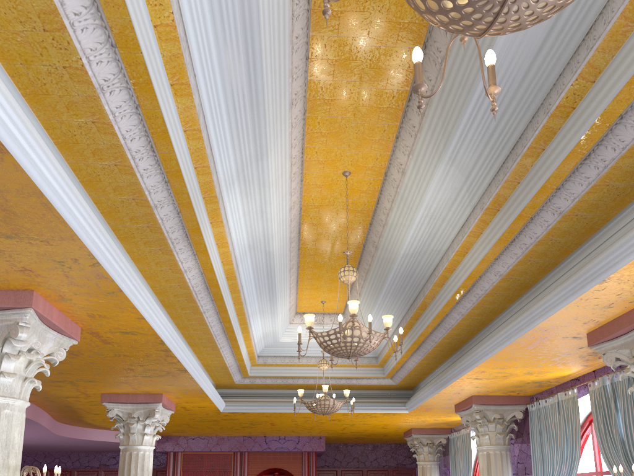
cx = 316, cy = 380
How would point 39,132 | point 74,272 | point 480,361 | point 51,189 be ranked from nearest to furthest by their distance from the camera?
point 51,189 < point 39,132 < point 74,272 < point 480,361

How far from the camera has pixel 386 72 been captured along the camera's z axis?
4.40 metres

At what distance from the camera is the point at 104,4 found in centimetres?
262

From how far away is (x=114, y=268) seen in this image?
13.8 feet

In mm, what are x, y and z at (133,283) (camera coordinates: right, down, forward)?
(-1598, -845, 4616)

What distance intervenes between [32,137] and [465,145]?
3.38m

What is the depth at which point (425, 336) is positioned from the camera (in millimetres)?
8187

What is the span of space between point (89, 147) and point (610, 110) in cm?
339

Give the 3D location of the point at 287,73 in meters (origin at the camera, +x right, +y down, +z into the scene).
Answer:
(-0.23, -2.37, 4.09)

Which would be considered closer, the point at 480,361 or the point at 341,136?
the point at 341,136

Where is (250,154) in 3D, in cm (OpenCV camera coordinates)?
(-58, -198, 466)

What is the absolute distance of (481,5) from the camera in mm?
1520

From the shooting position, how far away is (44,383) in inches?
326

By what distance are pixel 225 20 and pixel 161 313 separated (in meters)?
2.89

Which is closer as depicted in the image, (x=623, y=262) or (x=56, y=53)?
(x=56, y=53)

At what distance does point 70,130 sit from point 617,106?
3.46 m

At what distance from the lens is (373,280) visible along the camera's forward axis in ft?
25.8

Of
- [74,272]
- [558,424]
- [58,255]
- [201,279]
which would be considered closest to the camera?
[58,255]

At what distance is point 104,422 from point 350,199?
9024 millimetres

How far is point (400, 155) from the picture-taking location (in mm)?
5289

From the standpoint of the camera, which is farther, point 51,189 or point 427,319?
point 427,319

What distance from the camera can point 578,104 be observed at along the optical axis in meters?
3.57

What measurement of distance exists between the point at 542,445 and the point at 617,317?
13.3 feet
